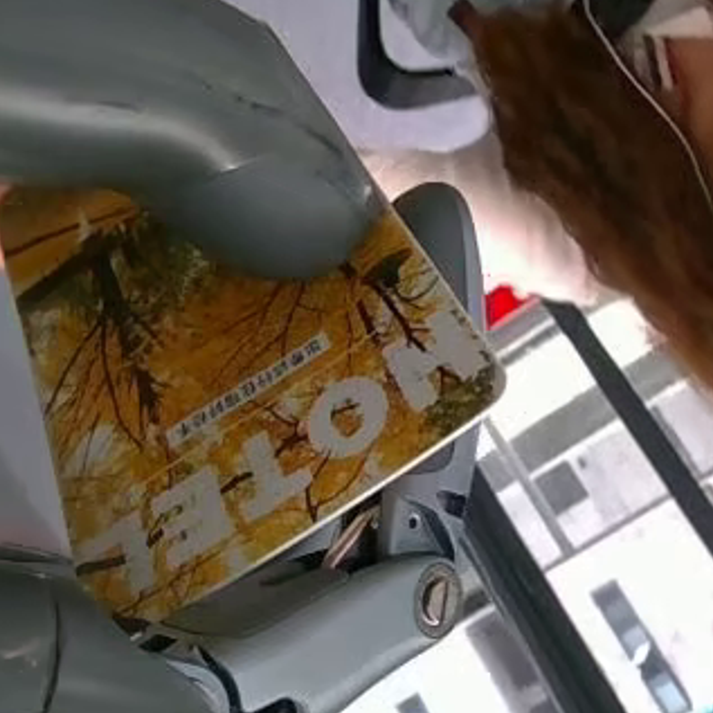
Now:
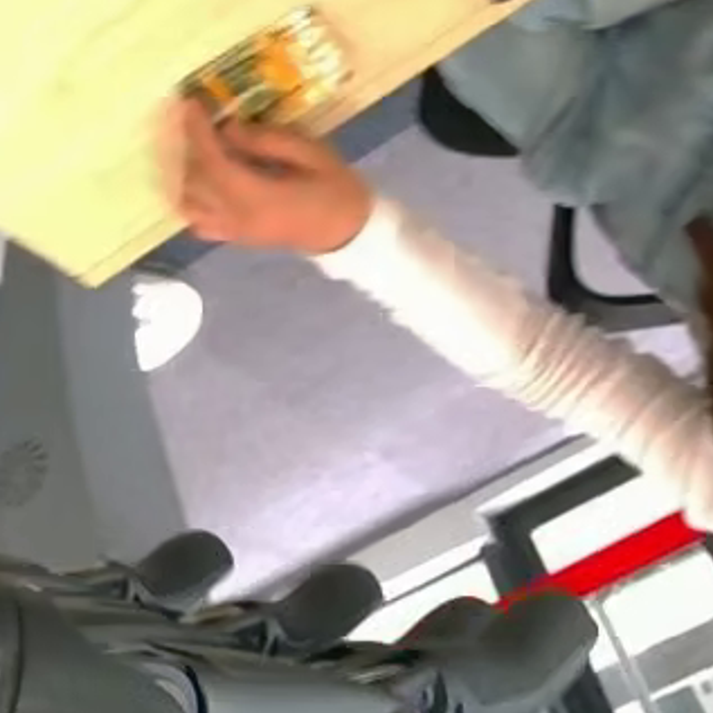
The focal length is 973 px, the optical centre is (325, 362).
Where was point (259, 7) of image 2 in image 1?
out of view
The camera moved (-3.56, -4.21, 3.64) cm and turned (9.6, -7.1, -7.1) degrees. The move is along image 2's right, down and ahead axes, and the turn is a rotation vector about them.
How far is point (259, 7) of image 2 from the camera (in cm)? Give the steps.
In image 1: out of view, so can't triangulate
Depth ≈ 49.1 cm
